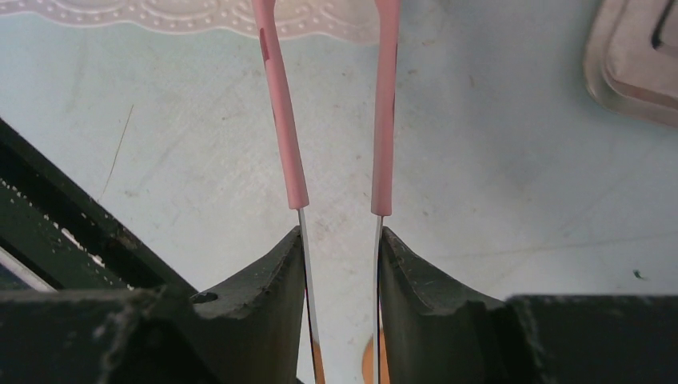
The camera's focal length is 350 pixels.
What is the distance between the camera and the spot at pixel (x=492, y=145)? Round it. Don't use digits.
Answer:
Twenty-two centimetres.
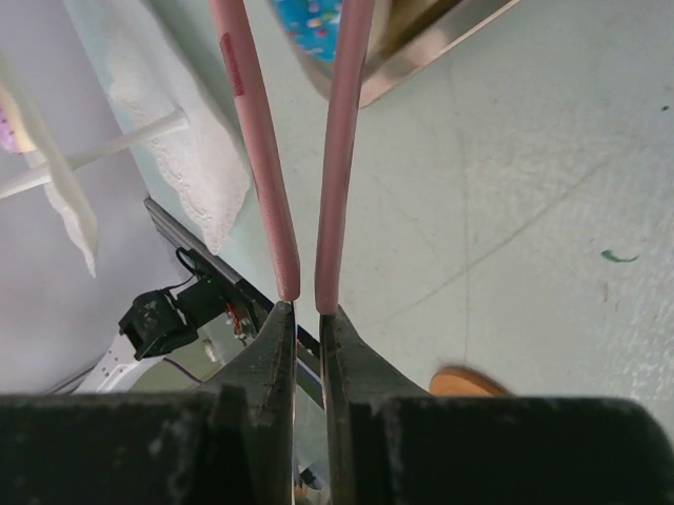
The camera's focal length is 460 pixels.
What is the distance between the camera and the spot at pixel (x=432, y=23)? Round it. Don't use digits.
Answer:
Eighteen centimetres.
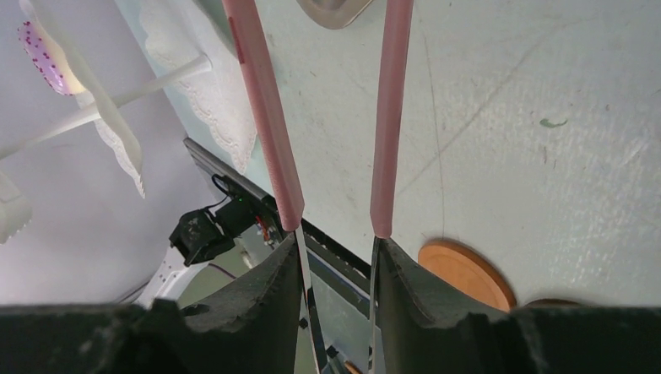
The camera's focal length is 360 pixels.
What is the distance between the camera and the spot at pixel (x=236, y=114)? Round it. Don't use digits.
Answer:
Forty-eight centimetres.
